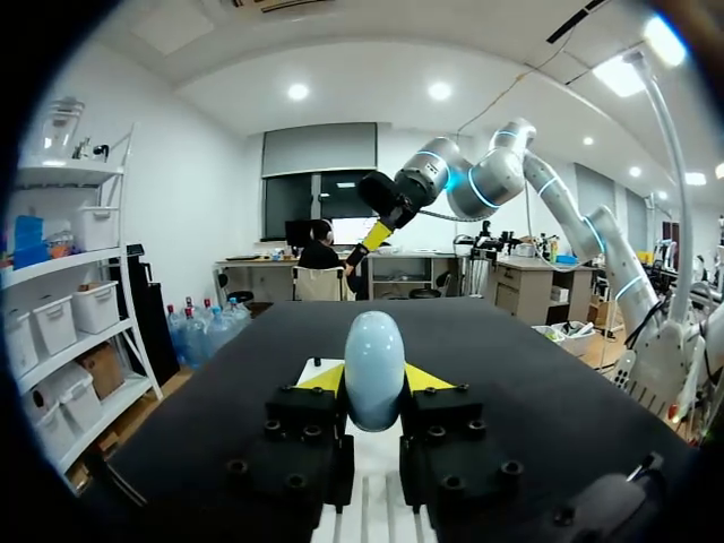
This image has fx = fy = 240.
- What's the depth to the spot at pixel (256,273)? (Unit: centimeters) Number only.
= 277
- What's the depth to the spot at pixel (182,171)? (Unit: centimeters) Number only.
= 156
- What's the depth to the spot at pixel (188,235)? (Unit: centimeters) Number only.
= 178
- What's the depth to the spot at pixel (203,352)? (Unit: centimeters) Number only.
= 134
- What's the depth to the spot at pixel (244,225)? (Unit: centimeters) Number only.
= 283
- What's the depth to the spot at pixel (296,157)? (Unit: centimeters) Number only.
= 278
